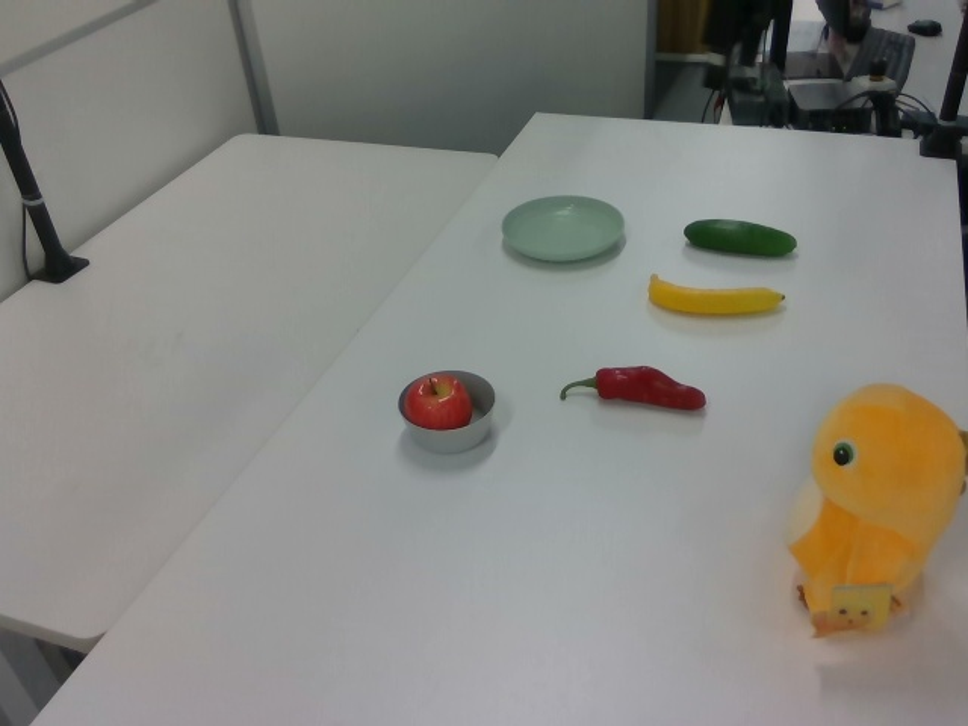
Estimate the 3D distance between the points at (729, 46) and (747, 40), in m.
0.103
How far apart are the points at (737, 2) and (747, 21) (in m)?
0.038
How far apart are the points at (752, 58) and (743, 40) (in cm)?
2.1
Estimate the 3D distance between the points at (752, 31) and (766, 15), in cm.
2.7
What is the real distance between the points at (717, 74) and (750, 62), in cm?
10.1
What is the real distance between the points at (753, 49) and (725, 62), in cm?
9.3
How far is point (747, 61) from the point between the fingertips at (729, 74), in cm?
4.4
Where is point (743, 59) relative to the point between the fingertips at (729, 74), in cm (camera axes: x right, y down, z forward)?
2.2, -2.5, 2.9
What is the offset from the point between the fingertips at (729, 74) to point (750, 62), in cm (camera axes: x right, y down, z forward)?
2.9, -2.1, 2.6
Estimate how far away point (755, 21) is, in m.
0.949
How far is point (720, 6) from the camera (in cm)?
85.3
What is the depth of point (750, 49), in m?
0.963
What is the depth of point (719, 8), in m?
0.849
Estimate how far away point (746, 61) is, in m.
0.972
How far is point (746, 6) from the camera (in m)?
0.874
